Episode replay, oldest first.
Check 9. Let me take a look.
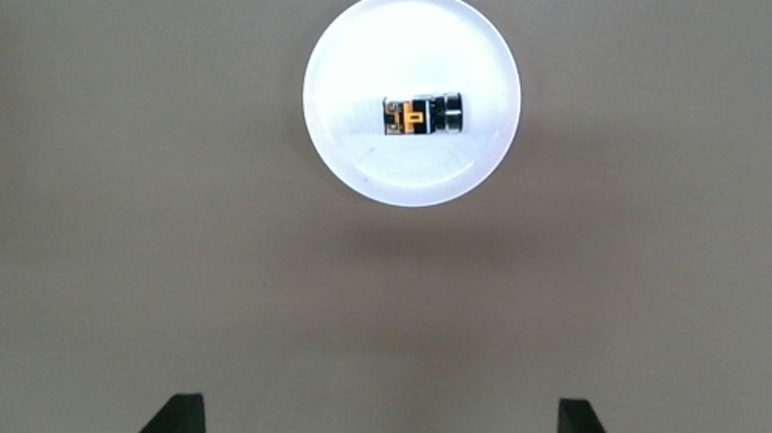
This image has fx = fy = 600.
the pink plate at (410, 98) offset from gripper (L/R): right 0.1 cm
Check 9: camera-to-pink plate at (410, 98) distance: 51.8 cm
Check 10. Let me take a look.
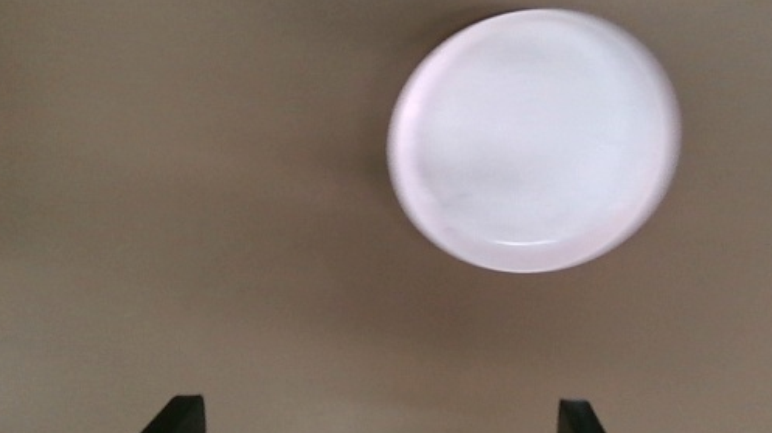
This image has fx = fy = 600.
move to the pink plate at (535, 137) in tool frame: right 8.8 cm, up 7.0 cm and forward 25.7 cm
